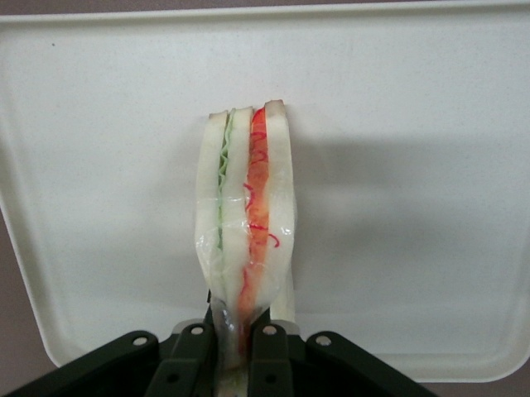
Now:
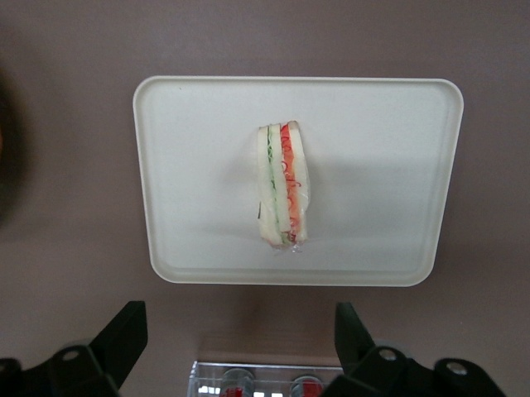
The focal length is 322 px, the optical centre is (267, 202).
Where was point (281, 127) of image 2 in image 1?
[254, 114]
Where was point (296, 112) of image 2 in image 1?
[279, 83]
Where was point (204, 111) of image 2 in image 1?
[104, 87]
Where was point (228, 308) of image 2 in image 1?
out of view
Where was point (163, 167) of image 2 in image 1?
[46, 193]
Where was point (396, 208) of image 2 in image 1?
[466, 252]
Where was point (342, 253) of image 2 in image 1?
[369, 328]
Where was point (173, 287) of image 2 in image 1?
hidden
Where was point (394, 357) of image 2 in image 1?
on the gripper
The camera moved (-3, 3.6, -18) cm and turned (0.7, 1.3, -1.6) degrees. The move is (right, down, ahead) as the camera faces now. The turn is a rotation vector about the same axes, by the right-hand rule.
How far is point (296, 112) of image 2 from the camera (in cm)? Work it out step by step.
Match in image 1: (279, 83)
Lens distortion: small
Corrected for the turn = (279, 83) rotated by (-0.7, -1.3, 1.6) degrees = (275, 88)
Shift in y = 88 − 112 = -24 px
Pixels from centre = 88 − 202 = -114 px
Depth = (focal length × move down − pixels from centre × move ahead) ÷ shift = (322 × 3.6 − (-114) × (-18)) ÷ (-24) = (1159.2 − 2052) ÷ (-24) = -892.8 ÷ (-24) = 37.2 cm
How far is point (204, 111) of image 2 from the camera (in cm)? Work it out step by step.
Match in image 1: (104, 87)
Lens distortion: small
Corrected for the turn = (104, 87) rotated by (-0.7, -1.3, 1.6) degrees = (99, 85)
Shift in x = 99 − 204 = -105 px
Pixels from centre = 99 − 267 = -168 px
Depth = (focal length × move right − pixels from centre × move ahead) ÷ shift = (322 × (-3) − (-168) × (-18)) ÷ (-105) = (-966 − 3024) ÷ (-105) = -3990 ÷ (-105) = 38.0 cm
